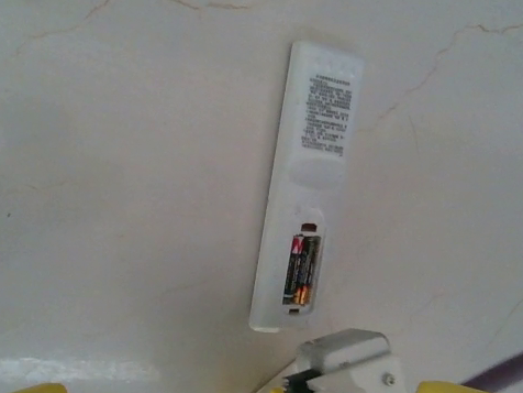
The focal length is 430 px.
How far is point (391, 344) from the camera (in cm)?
35.7
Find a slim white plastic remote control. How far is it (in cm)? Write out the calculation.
Location: (311, 189)
Endpoints: (284, 327), (329, 48)
Size in pixels = √((329 − 284)² + (327 − 48)²) = 283 px
True size ≈ 17.5 cm
Depth = focal length × true size ÷ size in pixels = 430 × 17.5 ÷ 283 = 26.6 cm
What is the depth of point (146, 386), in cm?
27.5
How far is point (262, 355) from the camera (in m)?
0.306
